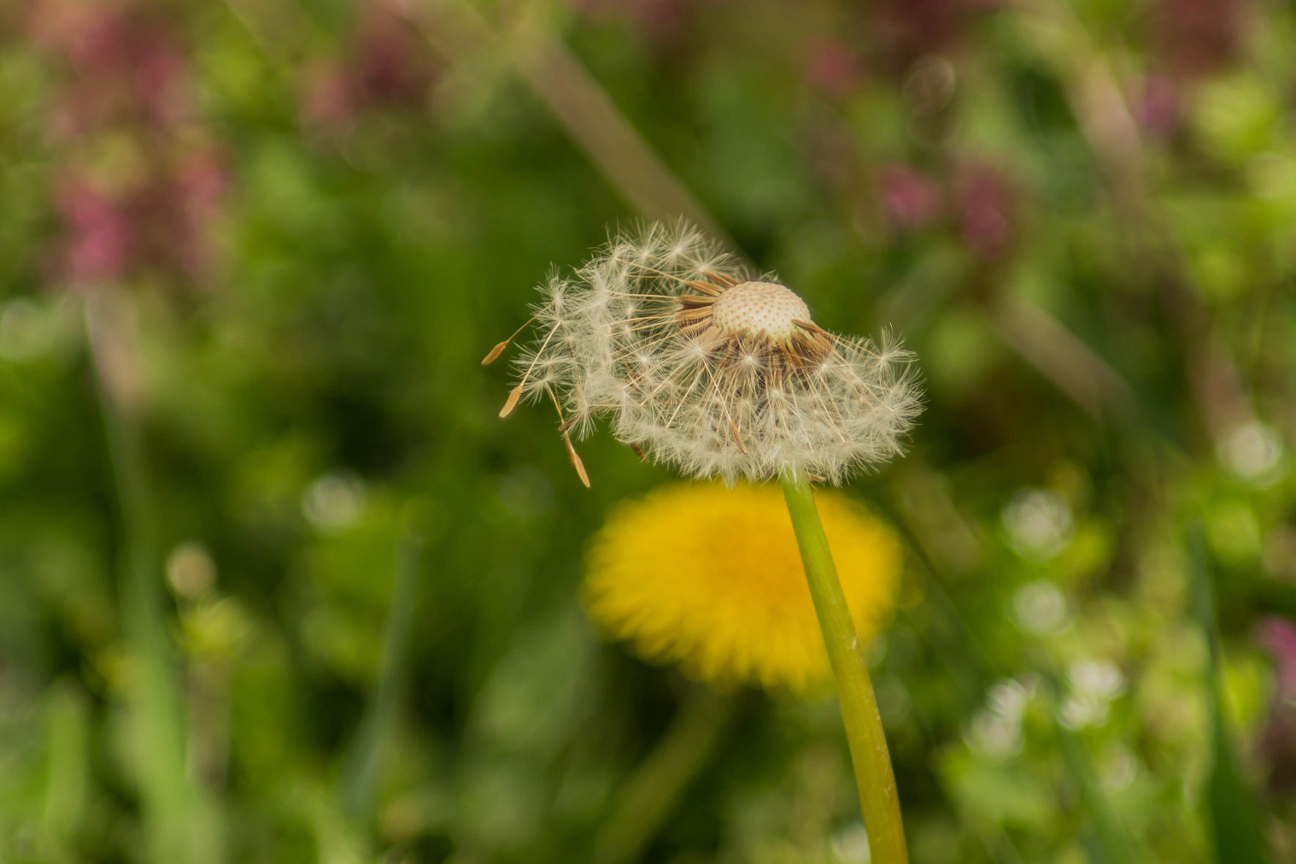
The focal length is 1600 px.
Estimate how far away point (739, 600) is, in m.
0.24
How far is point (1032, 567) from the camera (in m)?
0.26
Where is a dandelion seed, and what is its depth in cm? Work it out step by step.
Location: (712, 366)
Edges: (536, 314), (907, 426)
Size in pixels = √((907 − 536)² + (426 − 314)²) = 388 px
True size ≈ 4.0 cm
Distance = focal length × true size / size in pixels = 1600 × 4.0 / 388 = 16.5 cm
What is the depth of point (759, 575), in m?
0.24
